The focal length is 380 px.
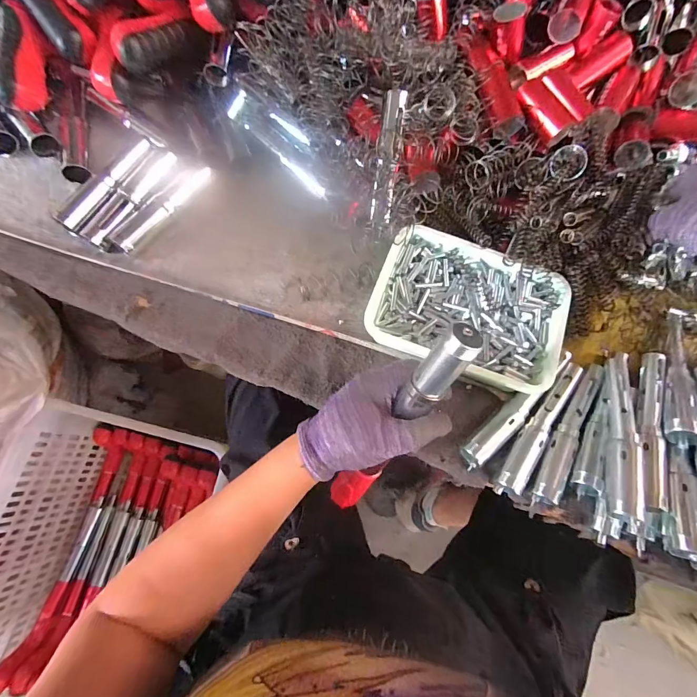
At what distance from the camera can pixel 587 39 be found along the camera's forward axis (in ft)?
1.285

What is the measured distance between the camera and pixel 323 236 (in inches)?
15.98

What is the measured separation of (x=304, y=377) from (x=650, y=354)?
33.1 cm

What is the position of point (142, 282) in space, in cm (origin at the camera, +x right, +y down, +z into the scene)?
(-20.8, -6.7, 38.7)

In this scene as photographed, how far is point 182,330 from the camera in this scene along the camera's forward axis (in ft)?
1.246

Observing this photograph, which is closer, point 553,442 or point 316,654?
point 316,654

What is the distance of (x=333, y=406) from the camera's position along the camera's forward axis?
31.4 cm

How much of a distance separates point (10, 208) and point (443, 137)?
0.457 metres

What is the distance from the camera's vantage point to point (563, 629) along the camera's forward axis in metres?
0.418

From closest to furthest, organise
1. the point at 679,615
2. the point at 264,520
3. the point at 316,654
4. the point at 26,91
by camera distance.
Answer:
the point at 316,654 → the point at 264,520 → the point at 26,91 → the point at 679,615

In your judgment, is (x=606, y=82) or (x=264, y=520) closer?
(x=264, y=520)

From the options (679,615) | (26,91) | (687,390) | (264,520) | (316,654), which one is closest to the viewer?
(316,654)

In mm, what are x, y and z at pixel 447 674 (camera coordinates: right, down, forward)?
(63, 207, 243)

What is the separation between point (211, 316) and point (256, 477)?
163 millimetres

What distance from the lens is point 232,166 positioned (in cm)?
41.8

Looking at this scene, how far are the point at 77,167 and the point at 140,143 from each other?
68mm

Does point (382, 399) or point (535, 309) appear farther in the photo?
point (535, 309)

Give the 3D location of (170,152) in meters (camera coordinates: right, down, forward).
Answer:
(-0.193, -0.212, 0.414)

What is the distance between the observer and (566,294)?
361mm

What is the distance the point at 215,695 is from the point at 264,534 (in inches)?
4.45

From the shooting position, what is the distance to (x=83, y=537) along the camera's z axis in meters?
0.811

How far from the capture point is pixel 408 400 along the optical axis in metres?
0.293

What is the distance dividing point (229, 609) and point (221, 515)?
19.0 centimetres
